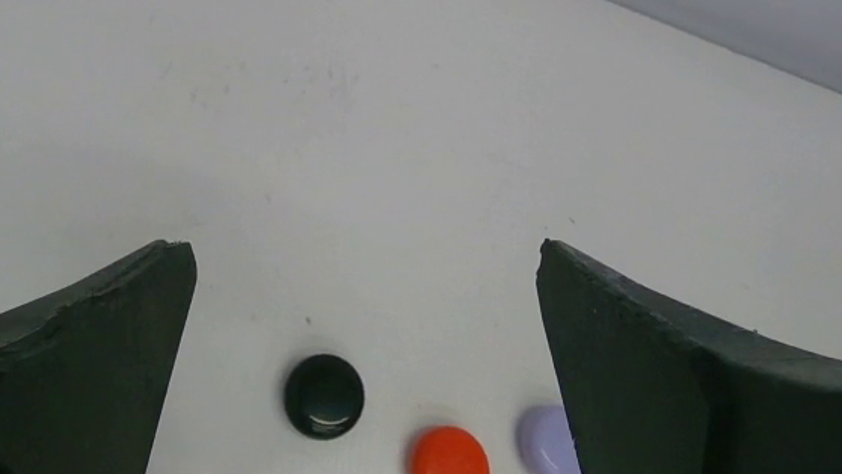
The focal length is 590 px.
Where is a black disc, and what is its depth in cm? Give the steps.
Location: (325, 388)
Edge pixels: (324, 355), (324, 438)
Apparent span = 438 − 355 = 83 px
Actual span ≈ 4.6 cm
Distance = focal length × actual span ÷ apparent span = 590 × 4.6 ÷ 83 = 32.7 cm
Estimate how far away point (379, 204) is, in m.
0.438
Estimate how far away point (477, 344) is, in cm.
40.8
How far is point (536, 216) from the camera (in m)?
0.474
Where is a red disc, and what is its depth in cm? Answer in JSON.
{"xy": [448, 462], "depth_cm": 34.6}
